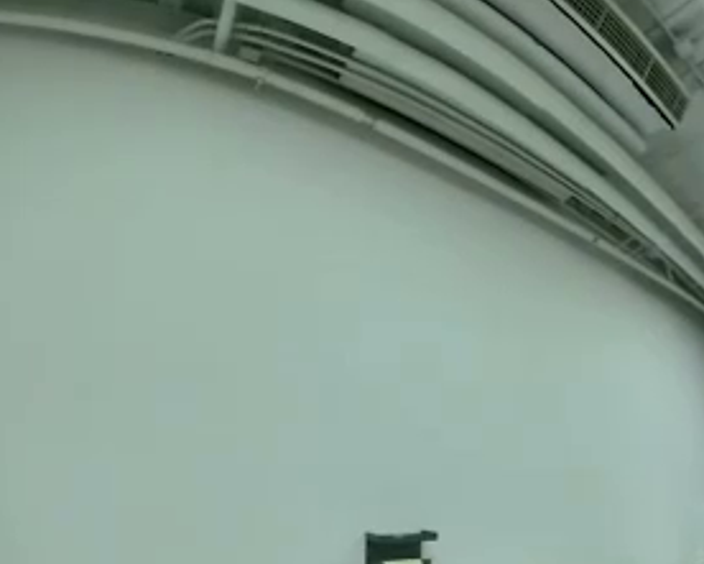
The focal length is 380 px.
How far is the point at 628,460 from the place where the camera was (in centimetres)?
133.2

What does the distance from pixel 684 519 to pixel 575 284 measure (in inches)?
60.08

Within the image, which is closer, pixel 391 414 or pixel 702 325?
pixel 391 414

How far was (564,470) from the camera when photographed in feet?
3.798

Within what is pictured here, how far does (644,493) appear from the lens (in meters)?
1.282

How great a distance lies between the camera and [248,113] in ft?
4.322

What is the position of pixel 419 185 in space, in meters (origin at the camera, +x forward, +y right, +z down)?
(1.498, 0.250, -0.380)

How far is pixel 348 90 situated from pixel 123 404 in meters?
1.342

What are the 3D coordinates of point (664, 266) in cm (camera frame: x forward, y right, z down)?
(208.1, 204.8, -21.2)

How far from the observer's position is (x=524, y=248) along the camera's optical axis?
1.615 metres

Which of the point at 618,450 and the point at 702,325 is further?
the point at 702,325

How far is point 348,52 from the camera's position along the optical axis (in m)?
1.333

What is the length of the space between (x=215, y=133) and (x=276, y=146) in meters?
0.195

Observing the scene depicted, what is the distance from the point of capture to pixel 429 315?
123.4 centimetres

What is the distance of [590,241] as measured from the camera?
1.776 meters

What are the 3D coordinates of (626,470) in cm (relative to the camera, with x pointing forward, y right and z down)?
(129.3, 122.4, 81.4)

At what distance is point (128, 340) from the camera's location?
0.875 meters

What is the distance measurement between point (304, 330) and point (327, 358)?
0.097 metres

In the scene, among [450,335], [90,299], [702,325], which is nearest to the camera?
[90,299]

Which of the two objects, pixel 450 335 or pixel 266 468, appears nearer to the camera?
pixel 266 468

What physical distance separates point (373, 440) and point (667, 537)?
1739 mm

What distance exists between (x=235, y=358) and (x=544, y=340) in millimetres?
1161

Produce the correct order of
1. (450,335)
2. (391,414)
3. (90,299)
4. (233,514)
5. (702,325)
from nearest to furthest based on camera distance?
(233,514), (90,299), (391,414), (450,335), (702,325)
